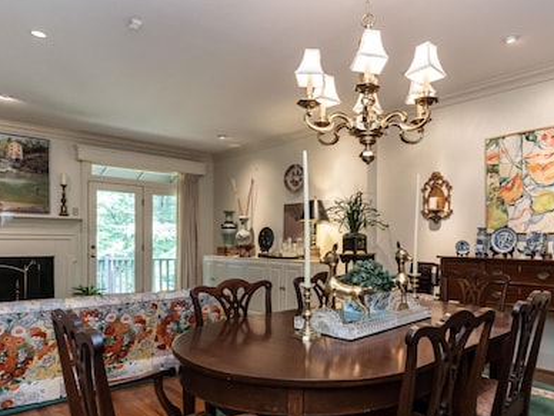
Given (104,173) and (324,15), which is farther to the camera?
(104,173)

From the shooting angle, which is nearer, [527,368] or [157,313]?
[527,368]

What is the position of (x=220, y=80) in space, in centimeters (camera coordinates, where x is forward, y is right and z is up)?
(414, -50, 117)

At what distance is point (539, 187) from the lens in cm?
351

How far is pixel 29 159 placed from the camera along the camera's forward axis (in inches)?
236

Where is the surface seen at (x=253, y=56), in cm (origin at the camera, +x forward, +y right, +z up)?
(356, -17, 120)

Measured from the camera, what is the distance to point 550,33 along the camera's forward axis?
294cm

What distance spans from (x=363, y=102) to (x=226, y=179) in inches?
211

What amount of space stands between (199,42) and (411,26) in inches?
60.7

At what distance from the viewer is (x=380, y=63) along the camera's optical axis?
2.03 meters

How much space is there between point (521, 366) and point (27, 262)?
5846 mm

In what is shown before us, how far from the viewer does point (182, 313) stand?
355cm

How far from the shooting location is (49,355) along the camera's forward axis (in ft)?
10.3

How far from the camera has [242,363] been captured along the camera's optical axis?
1.50 m

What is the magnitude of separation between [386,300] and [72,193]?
5439 mm

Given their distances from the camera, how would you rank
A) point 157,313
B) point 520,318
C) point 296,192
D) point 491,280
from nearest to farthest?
point 520,318, point 491,280, point 157,313, point 296,192

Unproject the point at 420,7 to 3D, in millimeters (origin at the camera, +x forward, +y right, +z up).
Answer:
(2687, 902, 1242)

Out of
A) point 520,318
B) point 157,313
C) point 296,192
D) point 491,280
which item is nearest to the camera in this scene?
point 520,318

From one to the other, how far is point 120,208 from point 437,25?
532cm

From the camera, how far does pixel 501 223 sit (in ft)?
12.2

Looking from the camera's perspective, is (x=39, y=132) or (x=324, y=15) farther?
(x=39, y=132)

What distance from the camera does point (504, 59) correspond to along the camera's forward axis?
339 cm

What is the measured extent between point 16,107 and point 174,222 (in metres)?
2.83
